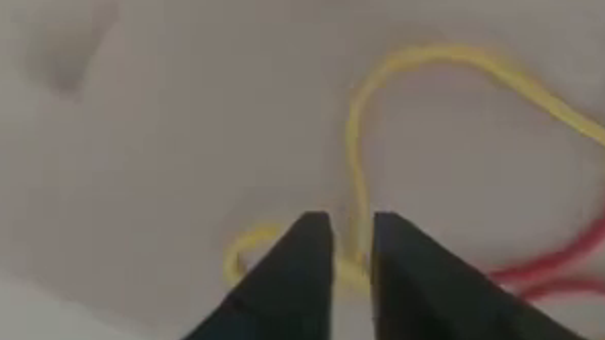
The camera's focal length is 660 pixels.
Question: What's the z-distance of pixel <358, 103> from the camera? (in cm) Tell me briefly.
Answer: The estimated depth of pixel <358, 103> from the camera is 14.2 centimetres.

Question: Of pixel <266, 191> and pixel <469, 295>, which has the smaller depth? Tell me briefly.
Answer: Out of pixel <266, 191> and pixel <469, 295>, closest to the camera is pixel <469, 295>.

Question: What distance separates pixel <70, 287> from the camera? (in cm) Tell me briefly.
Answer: The distance from the camera to pixel <70, 287> is 16.0 centimetres.

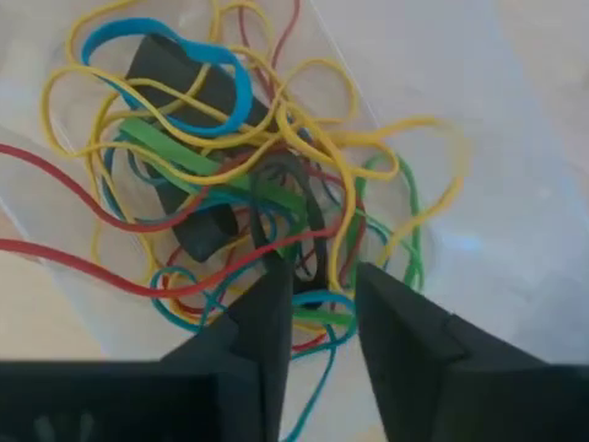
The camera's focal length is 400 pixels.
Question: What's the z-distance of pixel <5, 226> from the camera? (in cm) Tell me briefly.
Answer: The estimated depth of pixel <5, 226> from the camera is 16.7 centimetres.

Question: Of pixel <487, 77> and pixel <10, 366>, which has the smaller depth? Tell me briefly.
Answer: Out of pixel <487, 77> and pixel <10, 366>, closest to the camera is pixel <10, 366>.

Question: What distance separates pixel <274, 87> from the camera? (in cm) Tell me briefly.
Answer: The distance from the camera to pixel <274, 87> is 16.1 centimetres.

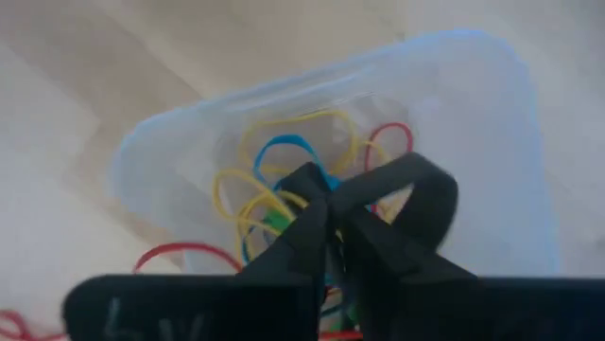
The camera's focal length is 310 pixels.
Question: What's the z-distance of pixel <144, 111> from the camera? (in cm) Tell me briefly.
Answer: The estimated depth of pixel <144, 111> from the camera is 17.7 centimetres.

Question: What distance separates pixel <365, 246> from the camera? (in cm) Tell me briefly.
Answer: The distance from the camera to pixel <365, 246> is 7.7 centimetres.

